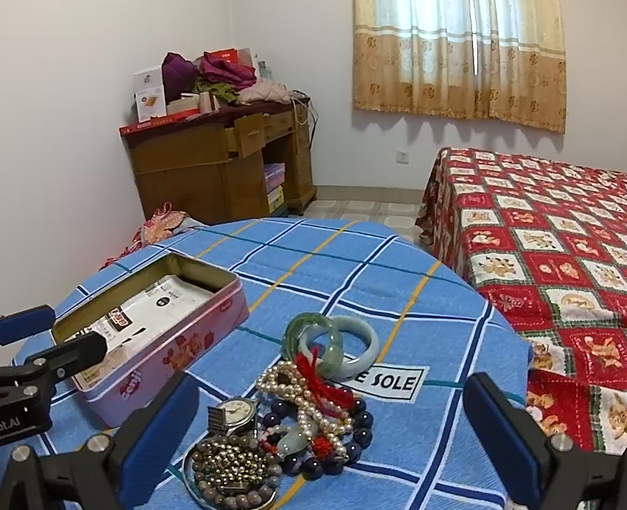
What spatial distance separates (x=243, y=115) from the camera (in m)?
1.283

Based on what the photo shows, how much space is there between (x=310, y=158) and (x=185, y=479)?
2.363 meters

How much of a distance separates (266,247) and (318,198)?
206.5 cm

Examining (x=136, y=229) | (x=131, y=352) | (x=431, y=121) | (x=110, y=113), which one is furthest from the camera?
(x=431, y=121)

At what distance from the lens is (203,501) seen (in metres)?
0.152

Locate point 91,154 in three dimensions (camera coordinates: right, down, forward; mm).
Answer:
(-987, -468, 1136)

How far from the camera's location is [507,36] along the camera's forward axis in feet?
4.703

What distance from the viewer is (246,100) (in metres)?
1.515

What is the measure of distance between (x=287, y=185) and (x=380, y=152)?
27.98 inches

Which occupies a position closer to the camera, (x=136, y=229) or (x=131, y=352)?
(x=131, y=352)

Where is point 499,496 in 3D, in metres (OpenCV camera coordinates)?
(0.108, 0.138, 0.124)

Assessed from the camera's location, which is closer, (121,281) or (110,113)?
(121,281)

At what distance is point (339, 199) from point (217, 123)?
1.392 metres

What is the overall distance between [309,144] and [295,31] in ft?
2.872

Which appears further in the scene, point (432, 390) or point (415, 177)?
point (415, 177)

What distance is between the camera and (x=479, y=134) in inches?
75.25

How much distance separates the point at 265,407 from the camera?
0.234 metres

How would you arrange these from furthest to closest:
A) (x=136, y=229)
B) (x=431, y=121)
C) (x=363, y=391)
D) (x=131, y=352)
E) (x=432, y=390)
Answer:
(x=431, y=121), (x=136, y=229), (x=131, y=352), (x=363, y=391), (x=432, y=390)

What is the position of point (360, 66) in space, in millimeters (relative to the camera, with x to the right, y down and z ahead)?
(295, -1271, 1879)

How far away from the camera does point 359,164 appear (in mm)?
2298

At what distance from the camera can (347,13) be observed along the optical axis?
68.47 inches

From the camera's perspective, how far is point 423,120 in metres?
1.992

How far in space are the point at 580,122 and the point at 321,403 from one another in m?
2.516
